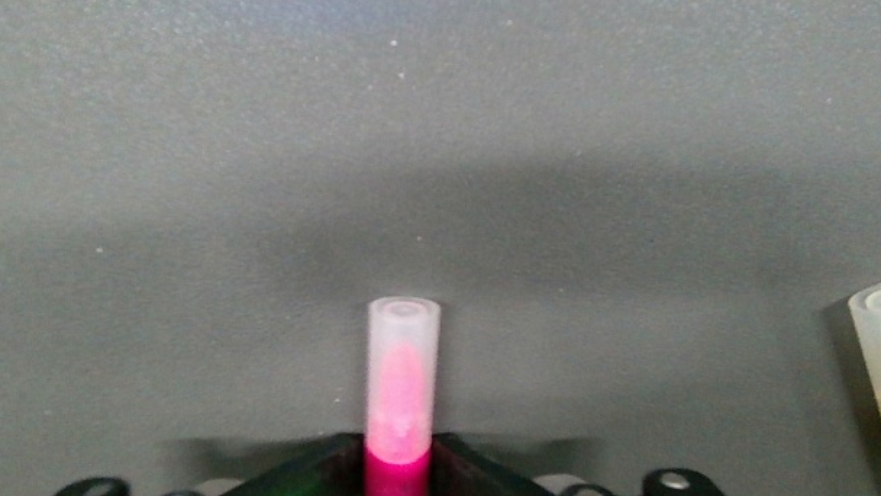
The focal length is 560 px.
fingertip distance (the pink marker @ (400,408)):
1.9 in
